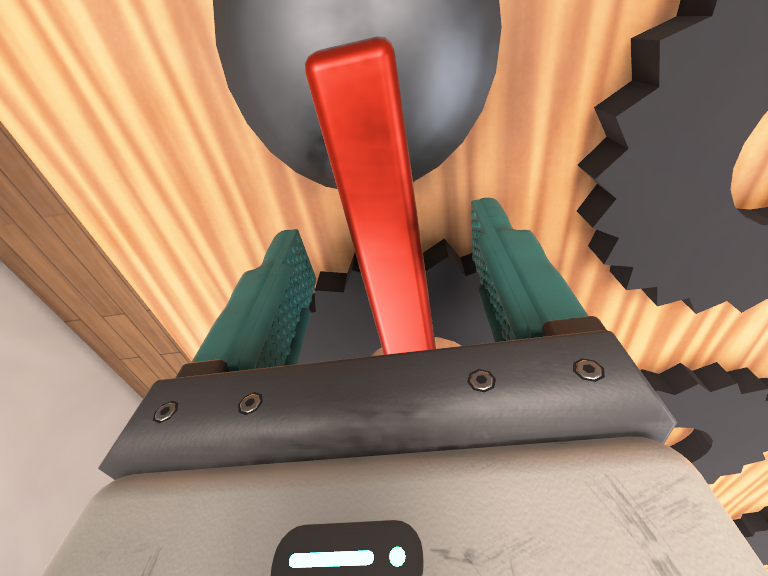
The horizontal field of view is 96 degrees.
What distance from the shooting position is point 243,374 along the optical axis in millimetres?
72

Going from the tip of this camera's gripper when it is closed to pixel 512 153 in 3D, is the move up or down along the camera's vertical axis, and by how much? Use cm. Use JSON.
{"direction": "up", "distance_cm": 4.1}

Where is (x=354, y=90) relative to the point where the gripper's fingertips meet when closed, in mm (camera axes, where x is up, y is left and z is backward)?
(32, 9, 62)

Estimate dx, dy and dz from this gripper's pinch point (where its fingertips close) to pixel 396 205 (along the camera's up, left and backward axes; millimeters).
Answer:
(6, -2, 43)

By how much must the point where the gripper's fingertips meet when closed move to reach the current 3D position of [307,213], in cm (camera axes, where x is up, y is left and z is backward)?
(1.8, 4.1, -2.5)

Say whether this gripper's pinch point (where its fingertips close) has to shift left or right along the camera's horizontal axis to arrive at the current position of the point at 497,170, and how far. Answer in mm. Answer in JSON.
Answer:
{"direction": "right", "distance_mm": 52}

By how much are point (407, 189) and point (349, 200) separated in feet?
0.061

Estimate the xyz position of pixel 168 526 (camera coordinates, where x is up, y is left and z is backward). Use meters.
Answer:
(-0.034, 0.031, -0.050)

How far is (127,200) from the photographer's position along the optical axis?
174 mm

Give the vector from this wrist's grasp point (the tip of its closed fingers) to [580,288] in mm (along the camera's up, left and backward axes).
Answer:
(-20, -114, -51)

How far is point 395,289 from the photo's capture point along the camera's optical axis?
130 millimetres

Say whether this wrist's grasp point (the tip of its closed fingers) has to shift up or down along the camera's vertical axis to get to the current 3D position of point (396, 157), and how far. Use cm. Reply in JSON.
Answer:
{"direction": "up", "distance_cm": 1.8}

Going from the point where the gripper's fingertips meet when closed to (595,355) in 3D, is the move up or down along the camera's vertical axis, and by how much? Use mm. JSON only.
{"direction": "down", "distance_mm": 32}

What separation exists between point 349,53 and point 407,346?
0.107 m

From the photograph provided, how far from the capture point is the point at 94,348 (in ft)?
4.444

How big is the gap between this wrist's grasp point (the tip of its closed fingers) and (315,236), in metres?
0.051

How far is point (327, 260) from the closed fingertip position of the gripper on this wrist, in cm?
5.4

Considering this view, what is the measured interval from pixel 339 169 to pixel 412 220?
0.028 m

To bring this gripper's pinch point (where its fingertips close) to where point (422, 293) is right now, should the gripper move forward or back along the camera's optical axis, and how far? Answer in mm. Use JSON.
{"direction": "back", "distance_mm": 21}

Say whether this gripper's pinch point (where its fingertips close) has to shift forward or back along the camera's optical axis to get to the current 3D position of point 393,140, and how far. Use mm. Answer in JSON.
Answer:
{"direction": "back", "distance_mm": 55}
